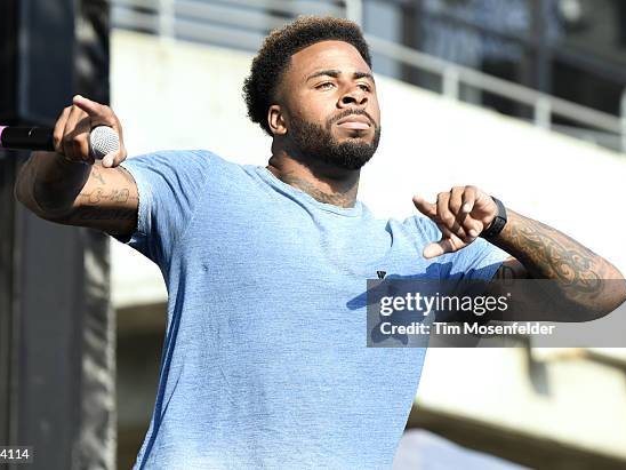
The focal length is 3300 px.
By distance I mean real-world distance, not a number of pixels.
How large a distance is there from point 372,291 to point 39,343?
4.73 metres

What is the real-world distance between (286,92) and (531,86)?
19808 millimetres

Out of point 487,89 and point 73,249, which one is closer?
point 73,249

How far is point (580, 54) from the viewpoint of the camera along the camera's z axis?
97.0 feet

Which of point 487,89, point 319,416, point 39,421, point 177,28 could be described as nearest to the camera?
point 319,416

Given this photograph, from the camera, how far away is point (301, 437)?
294 inches

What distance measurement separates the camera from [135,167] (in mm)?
7936

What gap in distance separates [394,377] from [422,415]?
14.1 metres

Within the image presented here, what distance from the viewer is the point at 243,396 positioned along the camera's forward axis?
750cm

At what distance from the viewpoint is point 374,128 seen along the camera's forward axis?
26.7 ft

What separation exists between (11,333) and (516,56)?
1617 centimetres

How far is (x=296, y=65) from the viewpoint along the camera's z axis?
8.48m

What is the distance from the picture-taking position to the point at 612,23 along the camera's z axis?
100 ft

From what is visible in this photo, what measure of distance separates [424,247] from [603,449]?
51.4 feet

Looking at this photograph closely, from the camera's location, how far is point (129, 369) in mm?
21497

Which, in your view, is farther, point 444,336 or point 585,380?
point 585,380

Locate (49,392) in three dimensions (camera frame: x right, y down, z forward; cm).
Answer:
(-99, 59, 1240)

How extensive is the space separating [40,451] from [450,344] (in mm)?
3523

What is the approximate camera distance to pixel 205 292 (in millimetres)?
7710

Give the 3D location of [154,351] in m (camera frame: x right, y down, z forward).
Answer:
(-1.02, 0.75, 21.31)

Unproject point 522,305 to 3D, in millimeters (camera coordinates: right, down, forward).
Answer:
(520, 176, 8181)

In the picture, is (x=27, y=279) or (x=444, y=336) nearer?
(x=444, y=336)

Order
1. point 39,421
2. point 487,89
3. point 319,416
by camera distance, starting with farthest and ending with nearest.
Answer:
point 487,89 → point 39,421 → point 319,416
